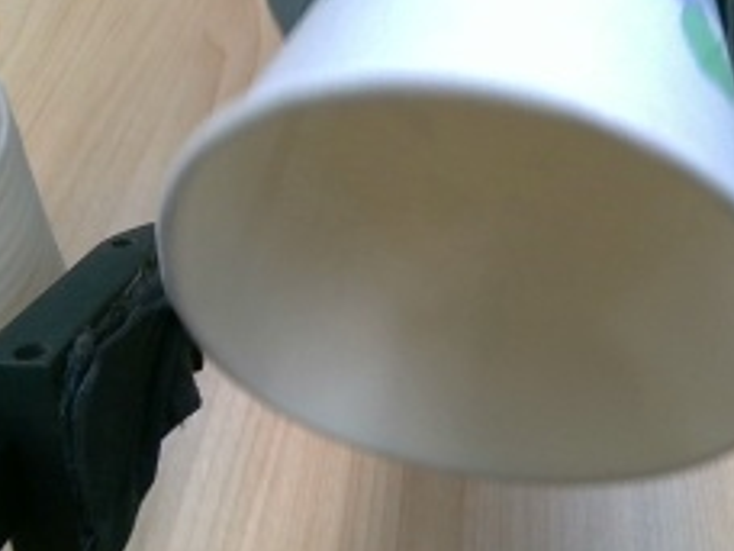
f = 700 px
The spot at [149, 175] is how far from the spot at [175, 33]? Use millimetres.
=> About 88 mm, straight-line.
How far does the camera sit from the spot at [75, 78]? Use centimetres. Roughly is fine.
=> Close to 30 cm.
